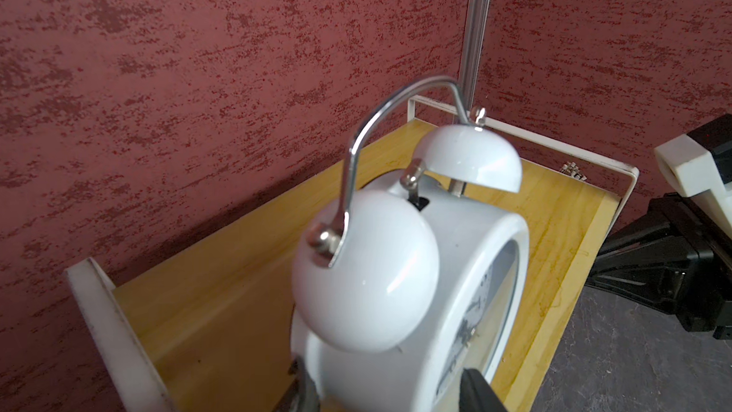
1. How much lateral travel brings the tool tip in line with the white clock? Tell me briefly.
About 0.5 cm to the right, I think.
